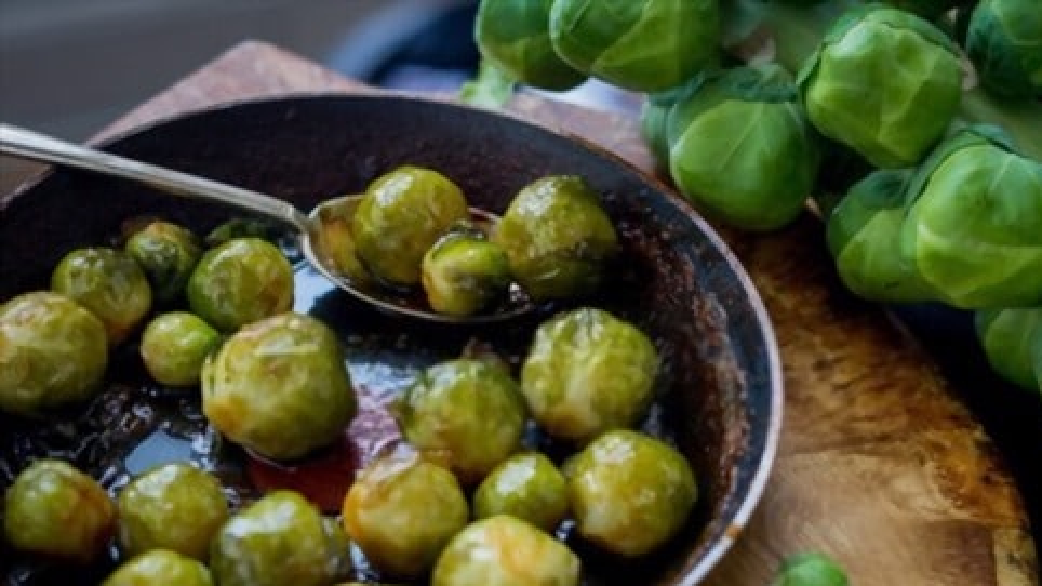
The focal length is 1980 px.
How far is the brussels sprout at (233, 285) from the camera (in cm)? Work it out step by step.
Edges: (186, 286), (294, 286)
Physical span ≈ 3.0 cm
Span in pixels = 294 − 186 = 108 px
Depth = focal length × physical span / span in pixels = 1980 × 3.0 / 108 = 55.0 cm
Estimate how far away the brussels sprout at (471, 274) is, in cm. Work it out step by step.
Edges: (420, 275), (510, 275)
Physical span ≈ 2.5 cm
Span in pixels = 510 − 420 = 90 px
Depth = focal length × physical span / span in pixels = 1980 × 2.5 / 90 = 55.0 cm
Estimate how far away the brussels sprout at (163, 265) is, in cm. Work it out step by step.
Edges: (141, 224), (182, 293)
Physical span ≈ 2.3 cm
Span in pixels = √((182 − 141)² + (293 − 224)²) = 80 px
Depth = focal length × physical span / span in pixels = 1980 × 2.3 / 80 = 56.9 cm
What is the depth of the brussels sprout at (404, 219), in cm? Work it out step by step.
Edges: (445, 176), (370, 275)
Physical span ≈ 3.5 cm
Span in pixels = √((445 − 370)² + (275 − 176)²) = 124 px
Depth = focal length × physical span / span in pixels = 1980 × 3.5 / 124 = 55.9 cm
